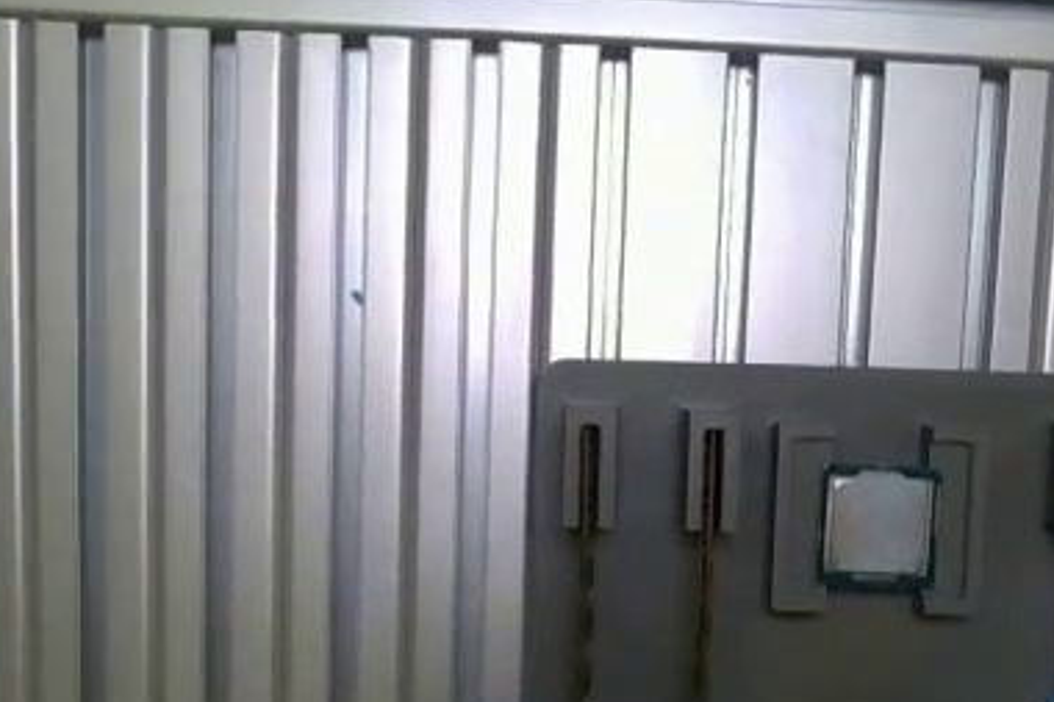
**Which direction, right or left, would a robot push the ram to get it to the silver chip?**
right

**Determine whether the silver chip is down or up from the ram in the image.**
up

**Does the silver chip have a width below 0.06 meters?**
yes

